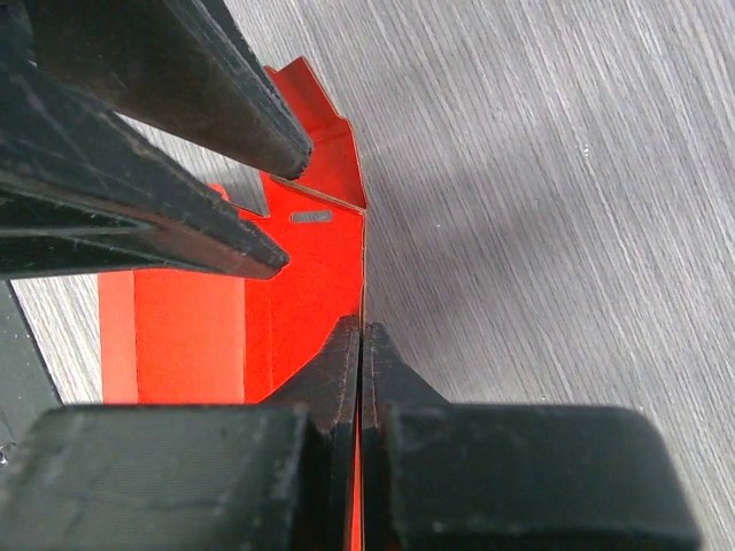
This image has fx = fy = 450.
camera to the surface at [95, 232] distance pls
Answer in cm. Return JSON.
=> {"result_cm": 9.1}
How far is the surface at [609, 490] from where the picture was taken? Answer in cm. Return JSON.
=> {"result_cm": 3.1}
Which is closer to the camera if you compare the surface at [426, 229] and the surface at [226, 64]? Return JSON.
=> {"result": "surface at [226, 64]"}
